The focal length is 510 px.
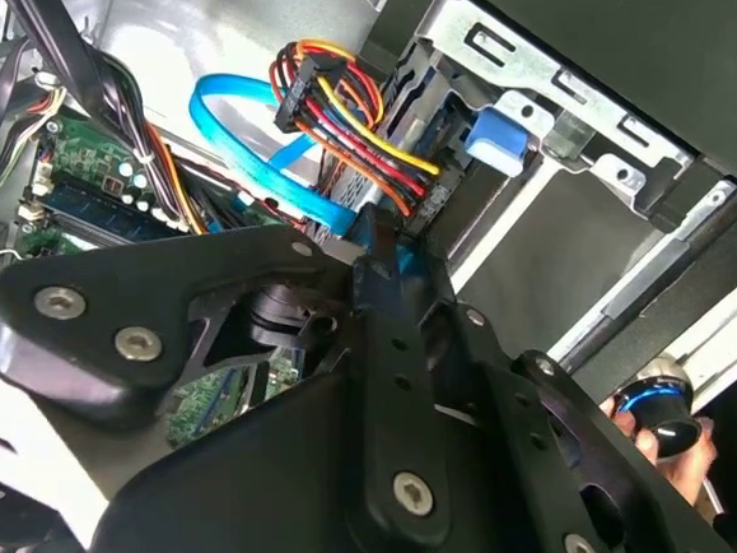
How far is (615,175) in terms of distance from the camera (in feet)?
0.483

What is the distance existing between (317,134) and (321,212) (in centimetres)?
2.3

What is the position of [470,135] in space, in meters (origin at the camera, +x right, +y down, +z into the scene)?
(0.029, -0.040, 0.143)

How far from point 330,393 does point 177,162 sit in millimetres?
200

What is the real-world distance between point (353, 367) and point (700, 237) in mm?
118

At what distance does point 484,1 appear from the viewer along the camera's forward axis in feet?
0.368

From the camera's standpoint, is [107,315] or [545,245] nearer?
[107,315]

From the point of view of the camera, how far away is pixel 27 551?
0.999ft

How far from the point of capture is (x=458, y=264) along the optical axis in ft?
0.551

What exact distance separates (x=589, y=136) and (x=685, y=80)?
0.030 meters

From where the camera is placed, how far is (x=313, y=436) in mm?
73

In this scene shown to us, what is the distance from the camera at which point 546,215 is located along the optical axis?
24.6 centimetres

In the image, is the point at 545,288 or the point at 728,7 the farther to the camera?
the point at 545,288

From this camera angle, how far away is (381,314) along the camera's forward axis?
97 millimetres

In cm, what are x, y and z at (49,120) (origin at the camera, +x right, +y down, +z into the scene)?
(-17.6, -8.6, 27.2)

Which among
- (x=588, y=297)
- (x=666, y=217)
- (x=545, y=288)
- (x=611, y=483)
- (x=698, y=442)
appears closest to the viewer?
(x=611, y=483)

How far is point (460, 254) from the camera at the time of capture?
166mm

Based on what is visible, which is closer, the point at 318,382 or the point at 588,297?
the point at 318,382

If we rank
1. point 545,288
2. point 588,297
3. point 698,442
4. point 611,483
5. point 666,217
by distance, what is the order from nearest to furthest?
1. point 611,483
2. point 666,217
3. point 588,297
4. point 545,288
5. point 698,442

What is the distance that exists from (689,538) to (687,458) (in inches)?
15.32

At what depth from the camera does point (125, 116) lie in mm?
216

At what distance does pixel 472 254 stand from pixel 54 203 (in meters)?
0.233

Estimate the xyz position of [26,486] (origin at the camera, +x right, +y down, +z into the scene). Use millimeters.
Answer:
(-49, 30, 71)
